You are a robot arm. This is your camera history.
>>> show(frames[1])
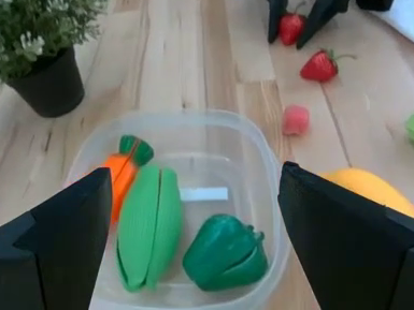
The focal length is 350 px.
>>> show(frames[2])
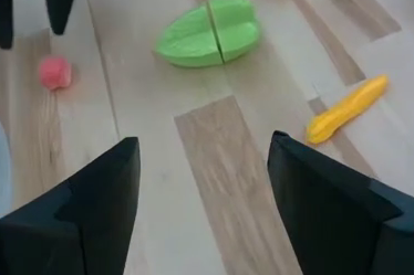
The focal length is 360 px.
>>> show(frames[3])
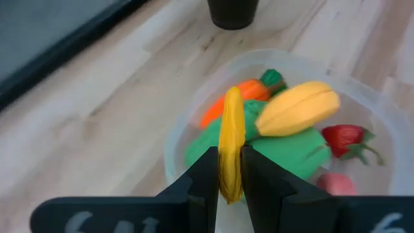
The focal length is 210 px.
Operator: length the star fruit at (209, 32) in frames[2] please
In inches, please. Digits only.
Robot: 2.9
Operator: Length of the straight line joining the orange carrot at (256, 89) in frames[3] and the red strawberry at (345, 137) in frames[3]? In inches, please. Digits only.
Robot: 3.3
